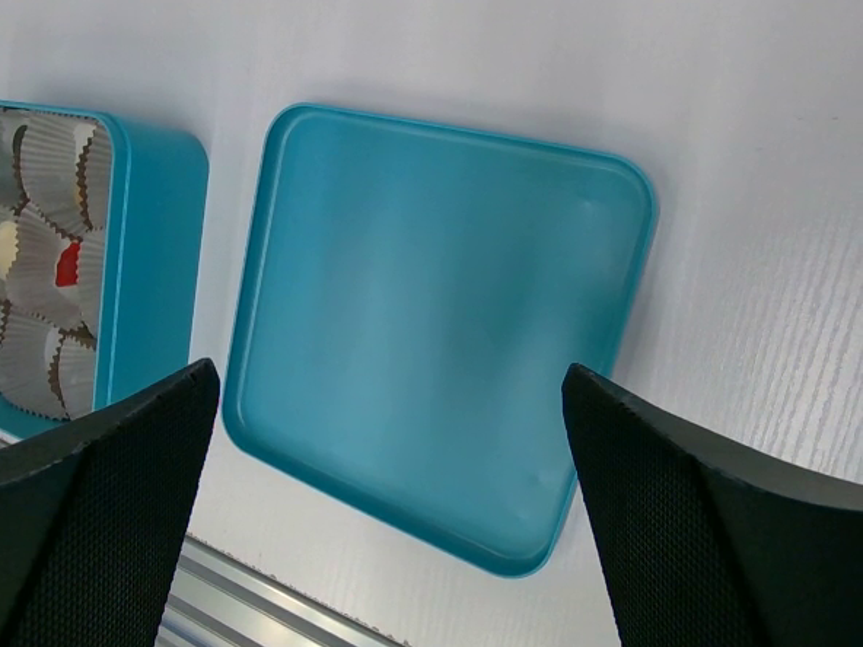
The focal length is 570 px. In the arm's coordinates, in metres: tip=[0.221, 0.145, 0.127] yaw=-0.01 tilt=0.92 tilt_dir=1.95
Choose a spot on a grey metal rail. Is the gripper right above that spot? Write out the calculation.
Grey metal rail: at (282, 604)
Where the gripper would land: (506, 336)
Offset right in the picture ≈ -0.126 m
Offset up in the picture ≈ -0.156 m
Picture right, in the arm's axes = (cos(yaw), sin(yaw)) = (cos(-0.01), sin(-0.01)) = (1.000, -0.010)
Picture up, in the arm's axes = (-sin(yaw), cos(yaw)) = (0.010, 1.000)
Move = offset right · picture right + offset up · picture up = -0.126 · (1.000, -0.010) + (-0.156) · (0.010, 1.000) = (-0.128, -0.155) m
New position = tip + move = (0.221, 0.145) + (-0.128, -0.155) = (0.093, -0.010) m
Distance to move = √((-0.128)² + (-0.155)²) = 0.201 m
Lined up (within 0.02 m)? 0.201 ≥ 0.02, so no
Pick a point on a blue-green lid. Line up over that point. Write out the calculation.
Blue-green lid: at (440, 335)
Where the gripper would land: (506, 336)
Offset right in the picture ≈ -0.031 m
Offset up in the picture ≈ 0.000 m
Picture right, in the arm's axes = (cos(yaw), sin(yaw)) = (cos(-0.01), sin(-0.01)) = (1.000, -0.010)
Picture up, in the arm's axes = (-sin(yaw), cos(yaw)) = (0.010, 1.000)
Move = offset right · picture right + offset up · picture up = -0.031 · (1.000, -0.010) + 0.000 · (0.010, 1.000) = (-0.031, 0.000) m
New position = tip + move = (0.221, 0.145) + (-0.031, 0.000) = (0.190, 0.145) m
Distance to move = √((-0.031)² + 0.000²) = 0.031 m
Already lined up (within 0.02 m)? 0.031 ≥ 0.02, so no
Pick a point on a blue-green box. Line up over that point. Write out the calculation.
Blue-green box: at (150, 248)
Where the gripper would land: (506, 336)
Offset right in the picture ≈ -0.174 m
Offset up in the picture ≈ 0.040 m
Picture right, in the arm's axes = (cos(yaw), sin(yaw)) = (cos(-0.01), sin(-0.01)) = (1.000, -0.010)
Picture up, in the arm's axes = (-sin(yaw), cos(yaw)) = (0.010, 1.000)
Move = offset right · picture right + offset up · picture up = -0.174 · (1.000, -0.010) + 0.040 · (0.010, 1.000) = (-0.174, 0.042) m
New position = tip + move = (0.221, 0.145) + (-0.174, 0.042) = (0.047, 0.187) m
Distance to move = √((-0.174)² + 0.042²) = 0.179 m
Already lined up (within 0.02 m)? 0.179 ≥ 0.02, so no
